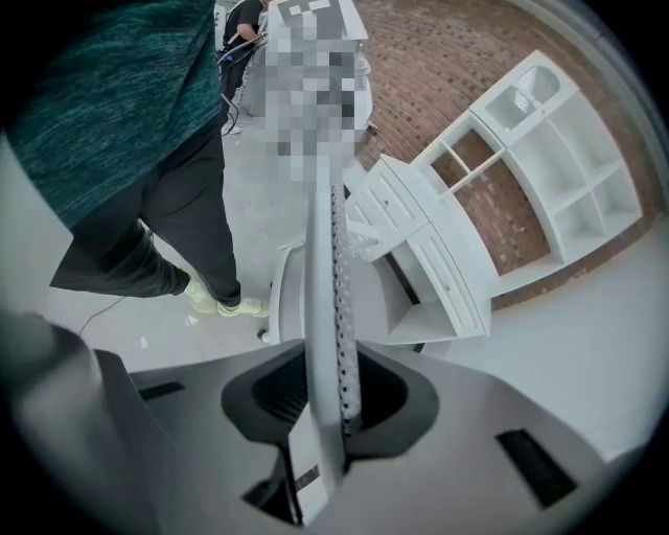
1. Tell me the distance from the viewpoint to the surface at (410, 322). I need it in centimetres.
118.6 centimetres
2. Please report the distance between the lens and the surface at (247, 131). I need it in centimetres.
135.8 centimetres
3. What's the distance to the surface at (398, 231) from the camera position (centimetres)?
73.6 centimetres
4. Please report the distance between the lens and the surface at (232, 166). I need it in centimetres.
109.4 centimetres
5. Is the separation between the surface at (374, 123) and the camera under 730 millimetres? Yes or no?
no
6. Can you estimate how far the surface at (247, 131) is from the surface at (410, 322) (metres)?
2.612 metres
